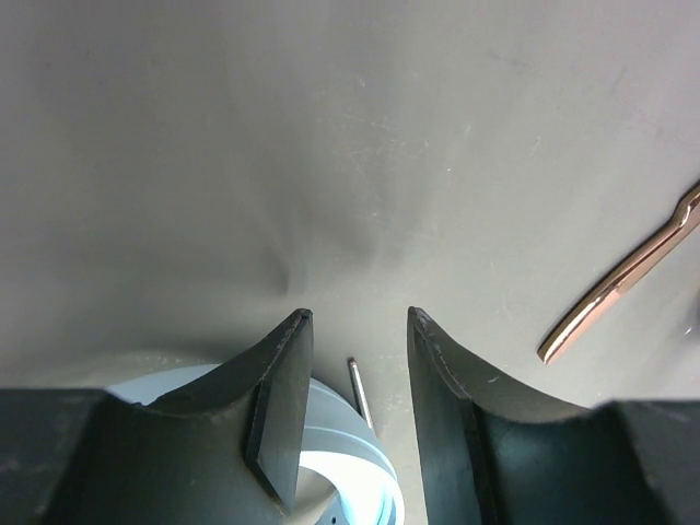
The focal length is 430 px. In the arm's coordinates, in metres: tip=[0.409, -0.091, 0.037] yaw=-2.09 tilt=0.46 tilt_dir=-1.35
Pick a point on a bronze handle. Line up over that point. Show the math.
Bronze handle: pixel (642, 259)
Where the gripper would land: (342, 288)
Gap right in the picture ≈ 0.155 m
Gap up in the picture ≈ -0.019 m, ignoring height (the point only appears above the landing spot because of the viewpoint)
Picture right, in the arm's axes = (cos(yaw), sin(yaw)) = (cos(-2.09), sin(-2.09)) = (-0.496, -0.868)
Picture up, in the arm's axes = (-sin(yaw), cos(yaw)) = (0.868, -0.496)
Move = gap right * picture right + gap up * picture up = 0.155 * (-0.496, -0.868) + (-0.019) * (0.868, -0.496) = (-0.093, -0.125) m
New position = tip + move = (0.409, -0.091) + (-0.093, -0.125) = (0.316, -0.216) m
Length of the move = sqrt((-0.093)^2 + (-0.125)^2) = 0.156 m
Lined up to begin with (within 0.02 m)? 0.156 >= 0.02, so no
